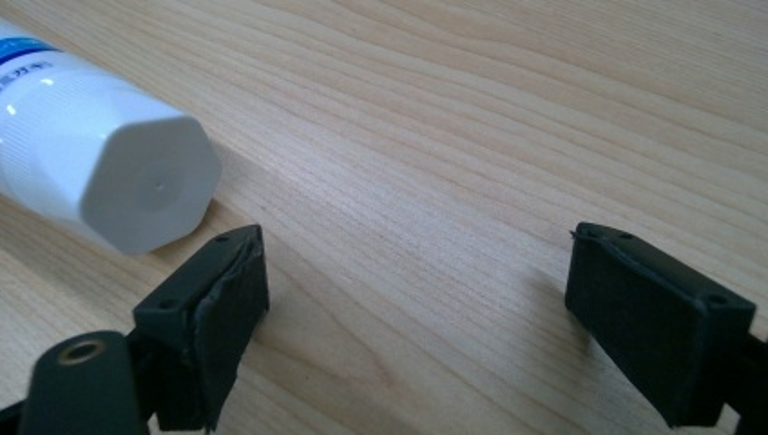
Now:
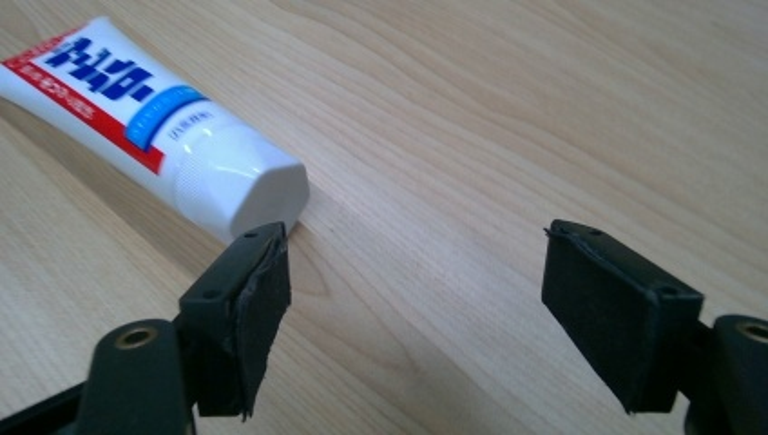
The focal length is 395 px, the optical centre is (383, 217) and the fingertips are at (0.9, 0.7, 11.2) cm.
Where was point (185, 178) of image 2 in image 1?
[12, 151]
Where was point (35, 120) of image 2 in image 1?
out of view
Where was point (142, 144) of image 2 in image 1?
out of view
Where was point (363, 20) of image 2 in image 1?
out of view
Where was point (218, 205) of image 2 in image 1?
[57, 184]
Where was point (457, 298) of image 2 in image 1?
[439, 273]
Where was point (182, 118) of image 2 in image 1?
[4, 73]
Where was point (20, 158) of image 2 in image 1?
out of view
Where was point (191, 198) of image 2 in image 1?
[25, 181]
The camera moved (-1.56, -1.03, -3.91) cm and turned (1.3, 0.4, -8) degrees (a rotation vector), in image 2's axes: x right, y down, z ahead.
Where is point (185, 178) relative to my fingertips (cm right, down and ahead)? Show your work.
Same point in image 1: (12, 151)
Lens distortion: small
Corrected for the turn = (12, 151) rotated by (-1.3, -0.4, 8) degrees = (21, 109)
Shift in x = 21 − 185 = -164 px
Pixels from centre = 21 − 383 = -362 px
Depth = (focal length × move right − pixels from centre × move ahead) / shift = (395 × (-1.56) − (-362) × (-3.91)) / (-164) = (-616.2 − 1415.42) / (-164) = -2031.62 / (-164) = 12.4 cm
Right of the camera = (x − centre x) × depth / focal length = (185 − 383) × 12.4 / 395 = -6.2 cm
Down from the camera = (y − centre y) × depth / focal length = (178 − 217) × 12.4 / 395 = -1.2 cm
From the fingertips = (right, down, depth) − fingertips = (-6.2, -1.2, 12.4) − (0.9, 0.7, 11.2) = (-7.1, -1.9, 1.2) cm
Between the fingers? no
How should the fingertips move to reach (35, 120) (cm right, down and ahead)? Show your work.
Same point in image 1: out of view, so can't triangulate
Estimated depth ≈ 17.2 cm
Right of the camera ≈ -15.3 cm
Down from the camera ≈ -4.3 cm
From the fingertips = (right, down, depth) − fingertips = (-15.3, -4.3, 17.2) − (0.9, 0.7, 11.2) = (-16.2, -5.0, 6.0) cm
Between the fingers? no
